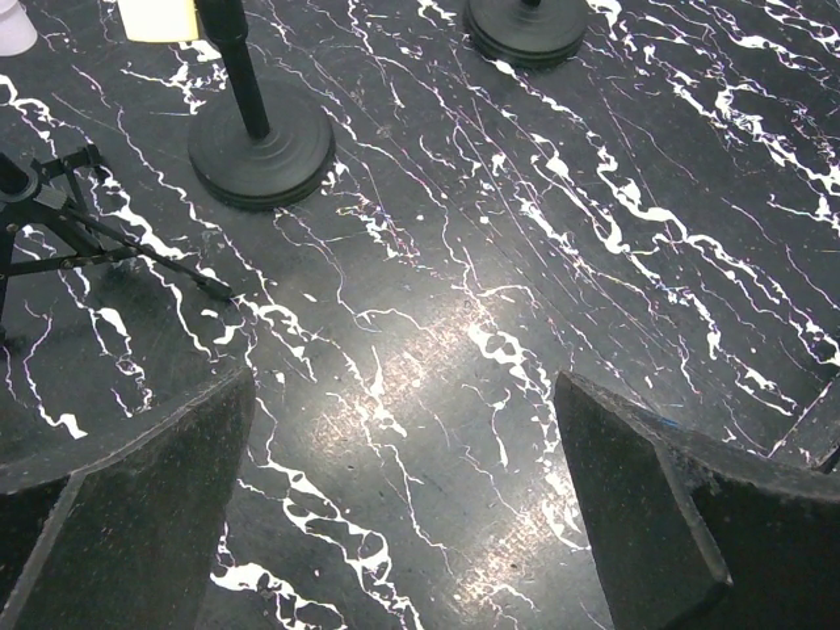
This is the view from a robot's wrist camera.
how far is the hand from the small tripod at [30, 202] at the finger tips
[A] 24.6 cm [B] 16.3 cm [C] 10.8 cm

[A]

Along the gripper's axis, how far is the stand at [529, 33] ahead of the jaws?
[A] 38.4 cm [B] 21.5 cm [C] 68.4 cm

[A]

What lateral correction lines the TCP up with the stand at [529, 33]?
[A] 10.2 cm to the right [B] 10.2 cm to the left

[A]

